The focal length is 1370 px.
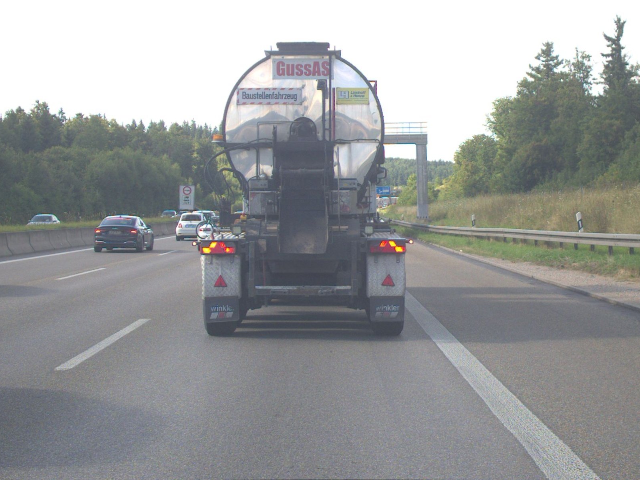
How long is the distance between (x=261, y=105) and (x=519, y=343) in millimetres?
4158

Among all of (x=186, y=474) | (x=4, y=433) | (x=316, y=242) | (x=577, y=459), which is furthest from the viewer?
(x=316, y=242)

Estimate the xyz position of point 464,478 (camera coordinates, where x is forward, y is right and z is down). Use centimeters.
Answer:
(789, 83, 136)

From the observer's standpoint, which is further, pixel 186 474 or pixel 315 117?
pixel 315 117

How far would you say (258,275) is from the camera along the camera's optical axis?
1613 cm

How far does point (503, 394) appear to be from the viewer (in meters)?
11.5

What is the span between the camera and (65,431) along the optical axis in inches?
374

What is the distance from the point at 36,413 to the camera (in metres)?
10.4

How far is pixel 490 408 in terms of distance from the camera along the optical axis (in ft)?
34.9

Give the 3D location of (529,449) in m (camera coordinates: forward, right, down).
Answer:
(8.68, 1.33, 1.31)

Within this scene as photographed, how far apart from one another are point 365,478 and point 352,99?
9178 mm

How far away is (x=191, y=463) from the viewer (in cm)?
834

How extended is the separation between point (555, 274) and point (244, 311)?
17.7m

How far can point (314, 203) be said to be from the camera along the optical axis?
54.2 feet

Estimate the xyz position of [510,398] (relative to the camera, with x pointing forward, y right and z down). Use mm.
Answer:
(11153, 1553, 1280)

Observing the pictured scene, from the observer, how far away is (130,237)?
50092 mm

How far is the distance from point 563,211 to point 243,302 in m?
46.7

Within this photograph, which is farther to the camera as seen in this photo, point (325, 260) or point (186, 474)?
point (325, 260)

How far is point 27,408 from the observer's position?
34.8ft

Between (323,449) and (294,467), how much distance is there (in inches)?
23.1

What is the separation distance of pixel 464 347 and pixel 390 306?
1087mm

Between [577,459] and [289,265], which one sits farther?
[289,265]

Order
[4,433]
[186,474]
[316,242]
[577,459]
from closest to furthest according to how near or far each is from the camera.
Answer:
[186,474] → [577,459] → [4,433] → [316,242]
